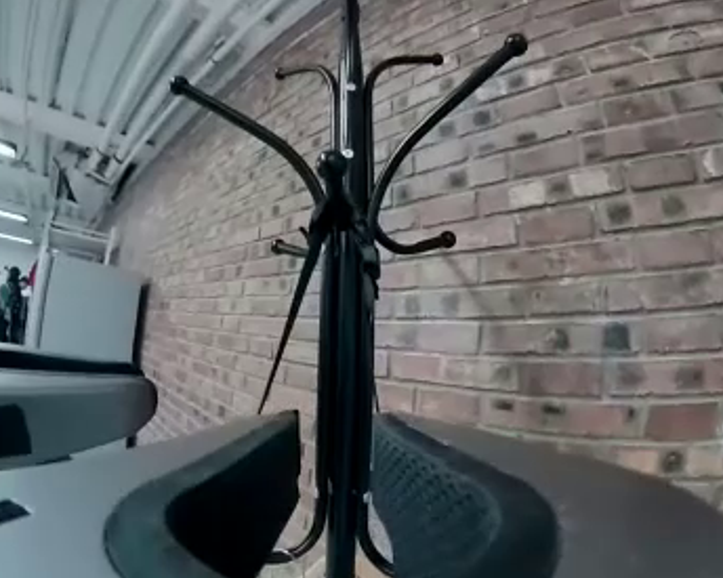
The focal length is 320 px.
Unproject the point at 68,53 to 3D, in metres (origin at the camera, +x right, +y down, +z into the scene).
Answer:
(-1.968, -1.570, 1.283)

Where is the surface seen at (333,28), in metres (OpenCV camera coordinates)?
(-0.081, -0.905, 0.897)

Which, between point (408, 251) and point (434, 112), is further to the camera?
point (408, 251)

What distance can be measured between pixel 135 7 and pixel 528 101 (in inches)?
80.37

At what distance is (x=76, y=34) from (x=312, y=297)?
2.33 meters

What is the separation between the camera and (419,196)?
0.62 m

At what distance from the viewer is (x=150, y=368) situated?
1.39 meters

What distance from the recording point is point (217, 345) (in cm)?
99.8

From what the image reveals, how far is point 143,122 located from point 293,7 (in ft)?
4.21

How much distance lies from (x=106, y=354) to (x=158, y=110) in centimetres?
146.3

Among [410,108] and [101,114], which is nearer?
[410,108]

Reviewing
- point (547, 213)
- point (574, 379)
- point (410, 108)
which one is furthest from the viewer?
point (410, 108)

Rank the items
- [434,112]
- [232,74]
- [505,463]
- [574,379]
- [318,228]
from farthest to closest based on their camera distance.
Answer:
[232,74]
[574,379]
[434,112]
[318,228]
[505,463]

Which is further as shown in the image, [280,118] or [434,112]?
[280,118]

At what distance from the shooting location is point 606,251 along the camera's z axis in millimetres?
411

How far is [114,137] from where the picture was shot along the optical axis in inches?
70.09

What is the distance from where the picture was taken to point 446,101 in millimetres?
261

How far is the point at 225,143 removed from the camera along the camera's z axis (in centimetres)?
123.1

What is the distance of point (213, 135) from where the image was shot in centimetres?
135.3

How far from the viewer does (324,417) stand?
0.28m

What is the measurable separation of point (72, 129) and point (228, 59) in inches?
79.67

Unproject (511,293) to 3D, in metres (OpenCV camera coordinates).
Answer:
(0.240, 0.009, 0.492)

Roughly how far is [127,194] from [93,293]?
5.991 ft
